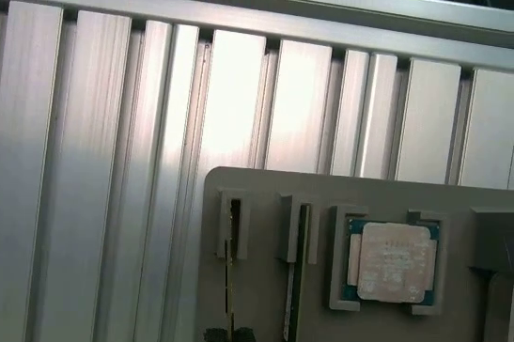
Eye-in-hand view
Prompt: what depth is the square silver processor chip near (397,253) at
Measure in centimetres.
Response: Looks like 20.2 cm.

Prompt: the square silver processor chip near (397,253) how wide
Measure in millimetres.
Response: 42 mm or so.

